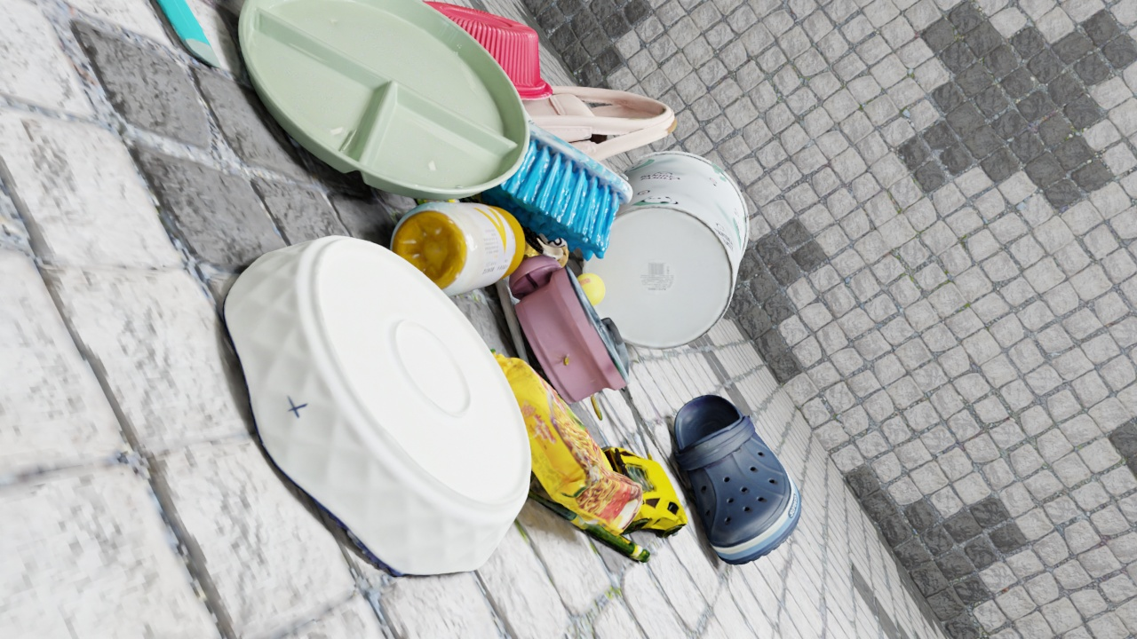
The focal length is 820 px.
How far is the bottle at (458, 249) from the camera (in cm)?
64.4
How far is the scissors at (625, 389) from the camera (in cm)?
80.3
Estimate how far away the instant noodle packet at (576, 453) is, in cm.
56.1
